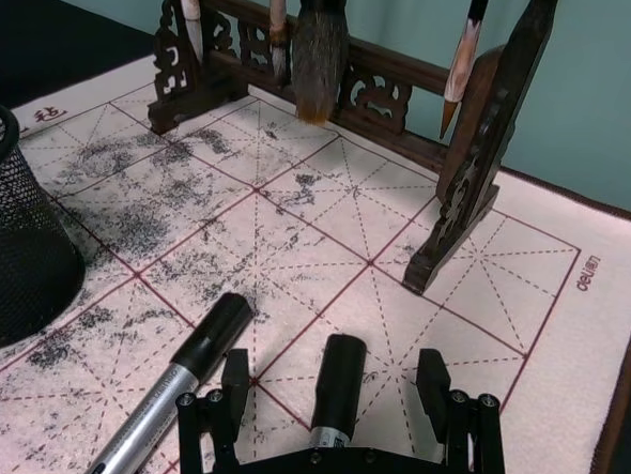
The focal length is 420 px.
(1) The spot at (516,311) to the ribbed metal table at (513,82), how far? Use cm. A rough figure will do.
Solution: Can't see any ribbed metal table.
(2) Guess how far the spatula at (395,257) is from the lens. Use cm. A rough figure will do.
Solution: Not in this picture.
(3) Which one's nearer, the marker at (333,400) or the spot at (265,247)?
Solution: The marker at (333,400).
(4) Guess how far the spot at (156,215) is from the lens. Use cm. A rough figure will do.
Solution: 29 cm.
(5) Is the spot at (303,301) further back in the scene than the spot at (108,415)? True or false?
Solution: True.
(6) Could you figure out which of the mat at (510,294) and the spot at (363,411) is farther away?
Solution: The mat at (510,294).
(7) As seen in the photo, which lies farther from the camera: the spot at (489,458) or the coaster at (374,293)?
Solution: Not in frame.
